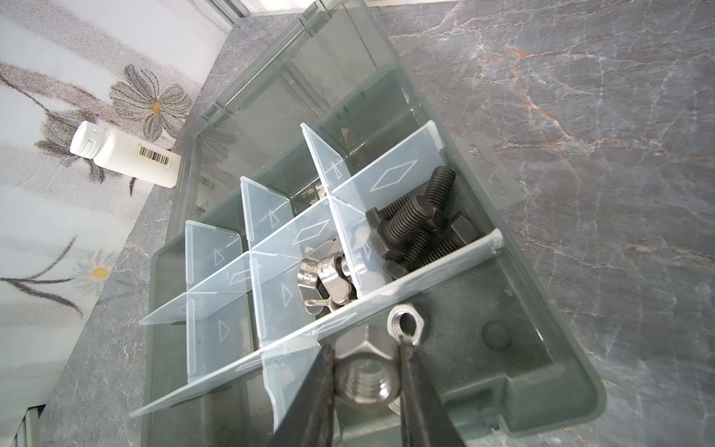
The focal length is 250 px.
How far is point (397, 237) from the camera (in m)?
0.153
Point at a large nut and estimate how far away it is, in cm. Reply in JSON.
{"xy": [363, 381], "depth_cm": 9.1}
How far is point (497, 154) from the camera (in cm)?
17.2
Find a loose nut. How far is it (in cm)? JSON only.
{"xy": [407, 323], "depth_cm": 16.7}
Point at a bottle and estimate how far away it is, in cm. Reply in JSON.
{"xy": [124, 155], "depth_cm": 31.8}
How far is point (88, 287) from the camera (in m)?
0.436
